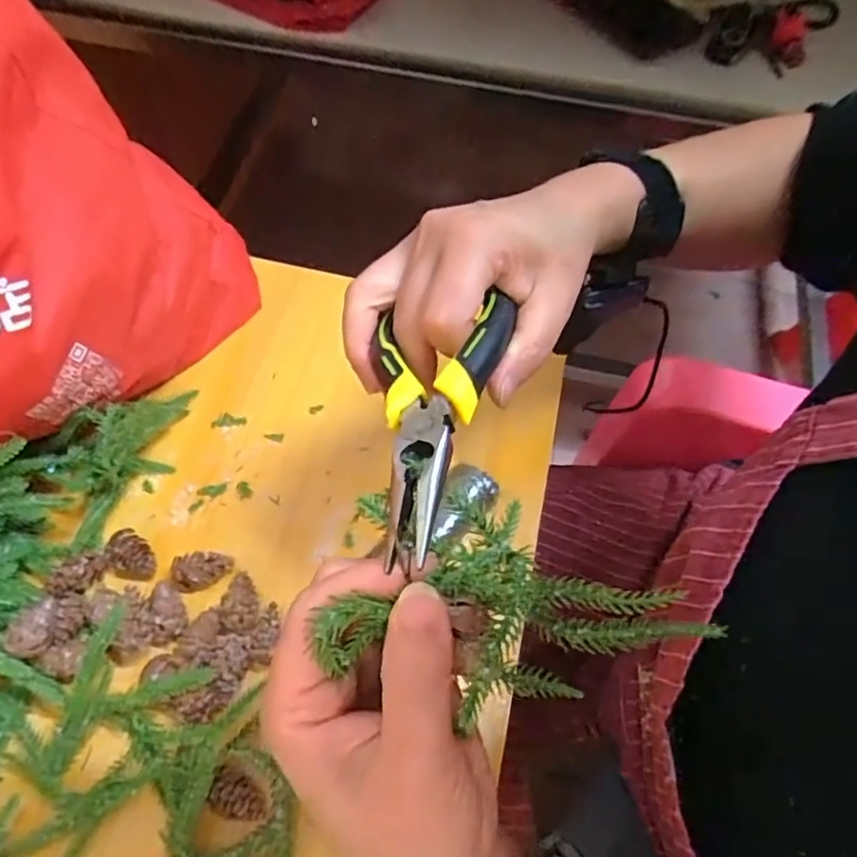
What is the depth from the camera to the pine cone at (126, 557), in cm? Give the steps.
Edge pixels: (104, 554), (154, 554)
Physical span across the line of sight ≈ 3.2 cm
Span in pixels = 154 - 104 = 50 px
Focal length ≈ 620 px
Distance = focal length · physical span / span in pixels = 620 · 3.2 / 50 = 39.7 cm
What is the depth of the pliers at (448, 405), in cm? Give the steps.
Edge pixels: (492, 288), (411, 577)
Physical span across the line of sight ≈ 10.7 cm
Span in pixels = √((492 - 411)² + (577 - 288)²) = 300 px
Distance = focal length · physical span / span in pixels = 620 · 10.7 / 300 = 22.1 cm
